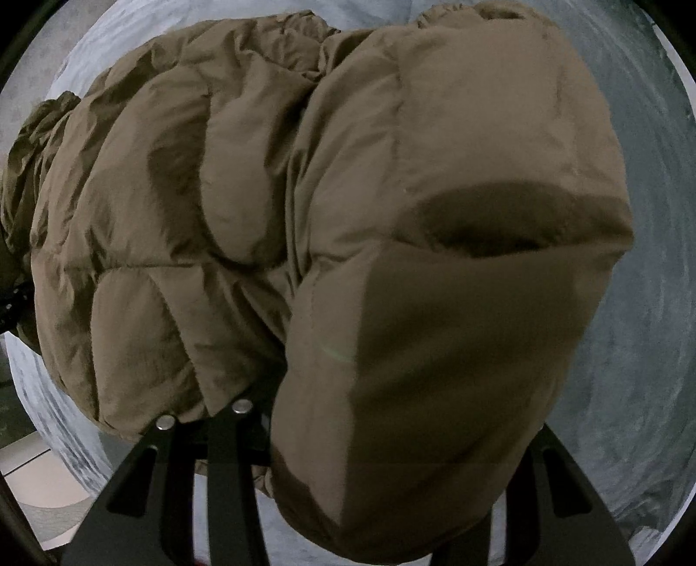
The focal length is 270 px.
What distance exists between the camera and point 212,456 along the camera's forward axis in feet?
0.18
